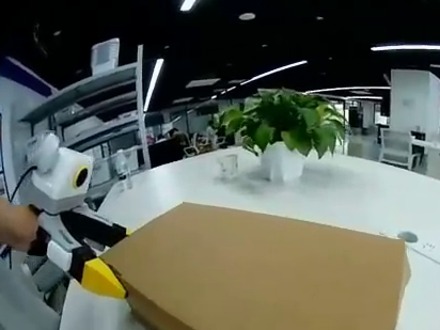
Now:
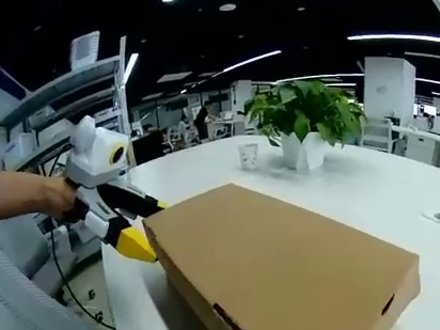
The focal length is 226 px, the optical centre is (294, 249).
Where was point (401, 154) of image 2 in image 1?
[420, 169]
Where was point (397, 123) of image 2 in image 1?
[422, 138]
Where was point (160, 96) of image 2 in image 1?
[191, 100]
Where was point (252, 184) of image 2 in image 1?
[219, 194]
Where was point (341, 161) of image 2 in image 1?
[325, 173]
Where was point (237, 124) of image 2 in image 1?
hidden
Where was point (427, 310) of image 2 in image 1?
out of view
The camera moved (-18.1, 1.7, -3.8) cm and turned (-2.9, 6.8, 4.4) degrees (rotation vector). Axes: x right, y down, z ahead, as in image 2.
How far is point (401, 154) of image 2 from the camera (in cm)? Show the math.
Same point in image 1: (420, 169)
Lens distortion: too large to triangulate
Depth by eye ≈ 287.1 cm
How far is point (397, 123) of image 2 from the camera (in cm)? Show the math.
Same point in image 1: (422, 138)
Lens distortion: too large to triangulate
Depth by eye ≈ 411.1 cm
